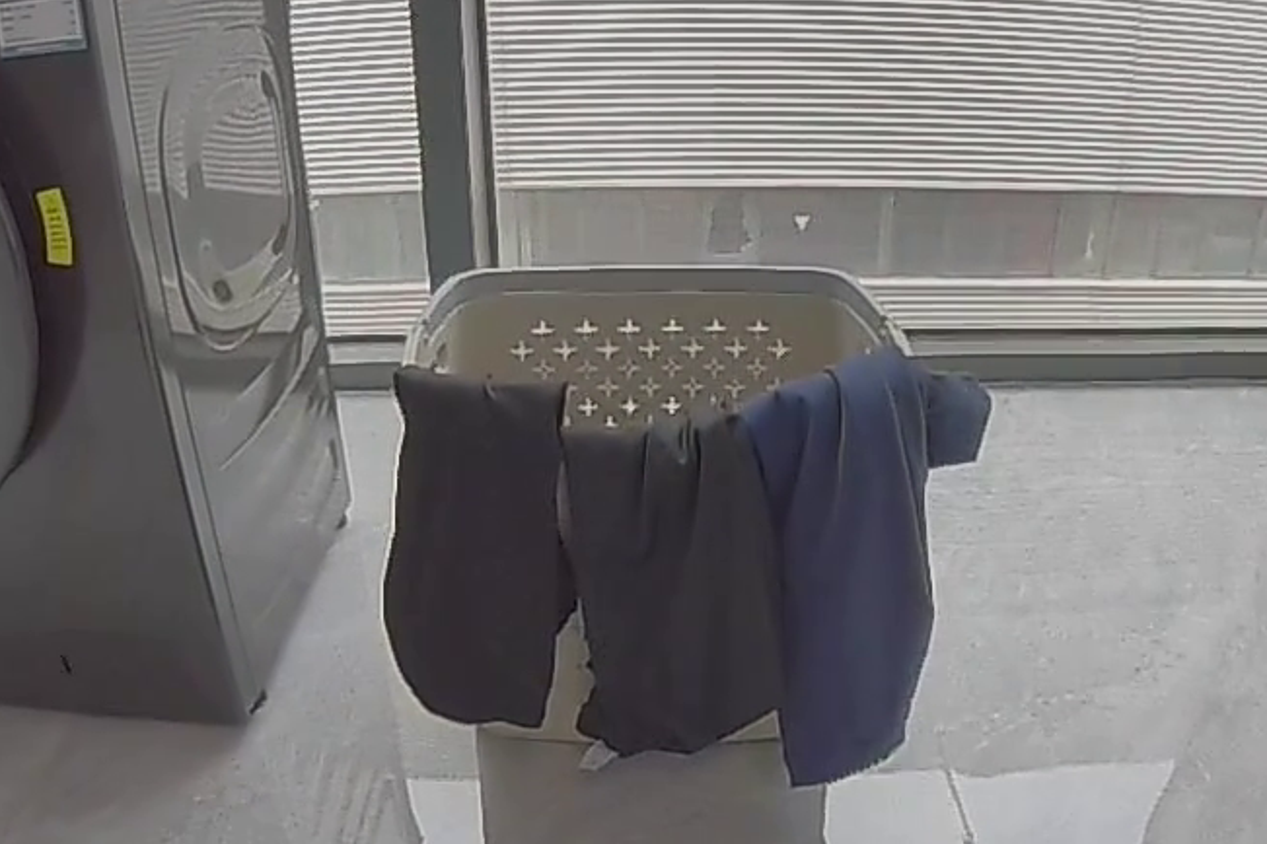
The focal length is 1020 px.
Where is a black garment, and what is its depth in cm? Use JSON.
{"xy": [479, 590], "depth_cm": 70.5}
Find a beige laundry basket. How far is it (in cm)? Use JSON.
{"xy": [649, 341], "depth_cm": 93.9}
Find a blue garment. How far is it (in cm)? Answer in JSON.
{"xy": [843, 444], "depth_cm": 66.8}
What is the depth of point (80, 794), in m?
0.789
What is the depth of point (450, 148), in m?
1.270
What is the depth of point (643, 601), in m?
0.704
